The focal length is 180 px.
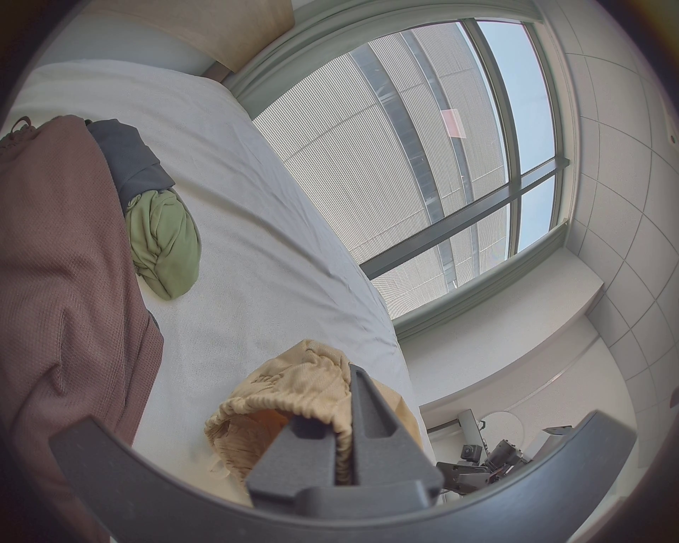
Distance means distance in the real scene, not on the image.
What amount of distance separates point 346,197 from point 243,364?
1195mm

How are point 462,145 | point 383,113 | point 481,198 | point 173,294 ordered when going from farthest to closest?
point 481,198
point 462,145
point 383,113
point 173,294

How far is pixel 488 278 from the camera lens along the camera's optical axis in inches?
62.16

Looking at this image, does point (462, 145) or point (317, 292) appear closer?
point (317, 292)

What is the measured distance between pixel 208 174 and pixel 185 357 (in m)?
0.34

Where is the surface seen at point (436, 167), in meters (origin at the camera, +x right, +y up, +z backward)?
(0.703, 0.761, -1.121)

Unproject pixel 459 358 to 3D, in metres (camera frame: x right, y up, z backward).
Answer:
(1.286, -0.932, -1.632)

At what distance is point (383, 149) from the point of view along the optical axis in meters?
1.02

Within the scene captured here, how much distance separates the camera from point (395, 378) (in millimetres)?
777

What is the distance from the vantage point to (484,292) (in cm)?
169.7

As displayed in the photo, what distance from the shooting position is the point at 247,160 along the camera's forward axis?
1.599 feet

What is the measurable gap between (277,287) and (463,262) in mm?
1841

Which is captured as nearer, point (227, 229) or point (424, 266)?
point (227, 229)

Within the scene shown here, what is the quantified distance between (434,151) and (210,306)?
147.6cm

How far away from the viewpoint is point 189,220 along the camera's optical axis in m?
0.19

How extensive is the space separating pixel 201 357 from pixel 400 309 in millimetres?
1912

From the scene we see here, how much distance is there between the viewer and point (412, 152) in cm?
105.0

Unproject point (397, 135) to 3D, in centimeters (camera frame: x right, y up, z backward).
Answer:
(37.1, 87.1, -97.2)

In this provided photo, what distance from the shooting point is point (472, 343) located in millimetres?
1642

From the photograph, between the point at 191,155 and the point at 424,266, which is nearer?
the point at 191,155

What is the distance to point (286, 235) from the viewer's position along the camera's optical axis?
49.6cm

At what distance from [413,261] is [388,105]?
1.18 m

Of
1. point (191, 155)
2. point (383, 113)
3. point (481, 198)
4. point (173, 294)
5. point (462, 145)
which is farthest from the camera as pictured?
point (481, 198)
